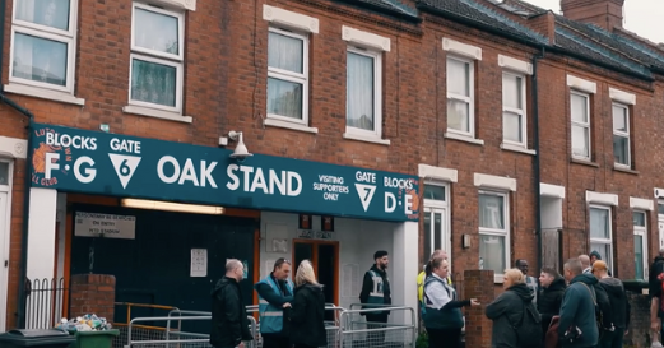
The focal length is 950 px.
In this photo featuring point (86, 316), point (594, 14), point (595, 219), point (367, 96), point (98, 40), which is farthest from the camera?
point (594, 14)

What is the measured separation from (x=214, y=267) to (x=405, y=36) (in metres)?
5.89

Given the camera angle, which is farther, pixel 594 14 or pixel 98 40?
pixel 594 14

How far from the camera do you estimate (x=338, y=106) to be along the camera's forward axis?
657 inches

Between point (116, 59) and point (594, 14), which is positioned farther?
point (594, 14)

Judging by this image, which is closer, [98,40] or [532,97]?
[98,40]

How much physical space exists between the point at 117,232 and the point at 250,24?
13.1 ft

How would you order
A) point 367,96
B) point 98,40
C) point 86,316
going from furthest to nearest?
point 367,96
point 98,40
point 86,316

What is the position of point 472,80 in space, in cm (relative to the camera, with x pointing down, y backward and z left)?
(-192, -1940, -289)

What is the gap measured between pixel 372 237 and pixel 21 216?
7187 millimetres

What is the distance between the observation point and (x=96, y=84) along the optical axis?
1364 centimetres

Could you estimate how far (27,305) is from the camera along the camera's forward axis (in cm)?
1246

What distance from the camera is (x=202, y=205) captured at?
1497cm

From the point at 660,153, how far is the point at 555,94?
4.74m

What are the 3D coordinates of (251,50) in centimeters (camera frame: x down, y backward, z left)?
(-202, -1551, 131)

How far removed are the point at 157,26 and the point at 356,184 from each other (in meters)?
4.37

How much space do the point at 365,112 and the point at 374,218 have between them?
2.04 m

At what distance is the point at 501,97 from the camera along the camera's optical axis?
19.8m

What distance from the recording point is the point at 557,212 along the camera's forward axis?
2074cm

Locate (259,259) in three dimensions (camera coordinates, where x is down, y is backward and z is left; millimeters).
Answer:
(1448, -16125, 1230)

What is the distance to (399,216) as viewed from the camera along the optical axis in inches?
678

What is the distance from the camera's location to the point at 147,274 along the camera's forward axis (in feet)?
48.0

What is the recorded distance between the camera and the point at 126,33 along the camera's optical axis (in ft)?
46.4
